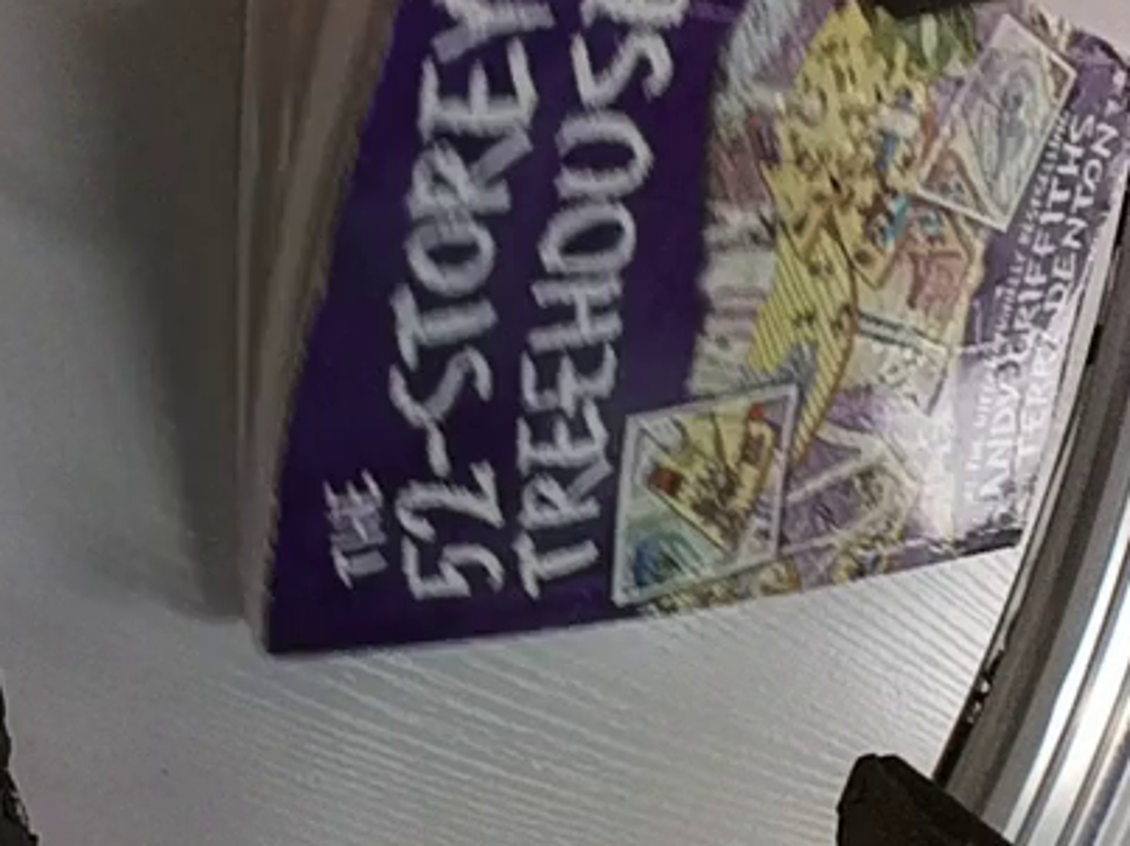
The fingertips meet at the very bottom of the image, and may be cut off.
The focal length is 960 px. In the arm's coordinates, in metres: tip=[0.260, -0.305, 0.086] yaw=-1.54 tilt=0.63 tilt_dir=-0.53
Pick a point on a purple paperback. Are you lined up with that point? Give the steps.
Purple paperback: at (696, 315)
Going straight down, the gripper lands at: (282, 647)
Gap right in the image ≈ 0.056 m
Gap up in the image ≈ 0.060 m
Image right, in the arm's axes = (cos(yaw), sin(yaw)) = (cos(-1.54), sin(-1.54)) = (0.031, -1.000)
Image up, in the arm's axes = (-sin(yaw), cos(yaw)) = (1.000, 0.031)
Move = gap right × image right + gap up × image up = 0.056 × (0.031, -1.000) + 0.060 × (1.000, 0.031) = (0.062, -0.054) m
Goal = tip + move = (0.260, -0.305) + (0.062, -0.054) = (0.322, -0.359) m
Length of the move = √(0.062² + (-0.054)²) = 0.082 m
Lined up (within 0.02 m)? 0.082 ≥ 0.02, so no
